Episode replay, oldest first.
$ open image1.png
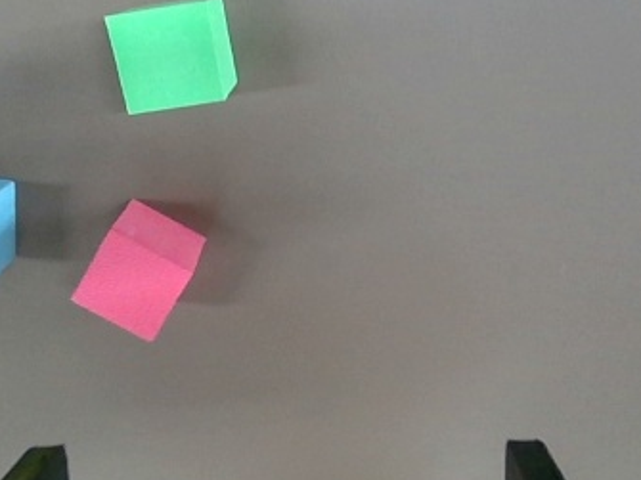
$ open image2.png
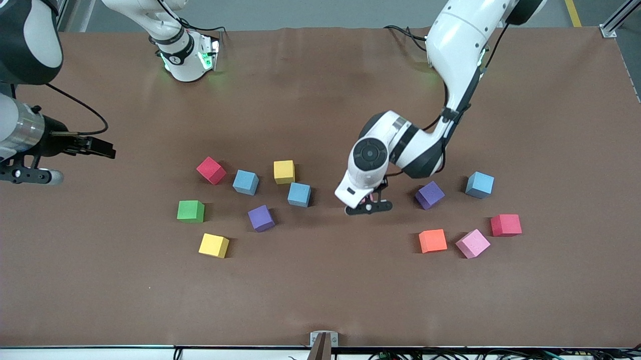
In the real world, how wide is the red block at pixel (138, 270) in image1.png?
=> The red block at pixel (138, 270) in image1.png is approximately 0.061 m in width.
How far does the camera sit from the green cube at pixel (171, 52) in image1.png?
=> Seen from the camera, the green cube at pixel (171, 52) in image1.png lies at a depth of 0.438 m.
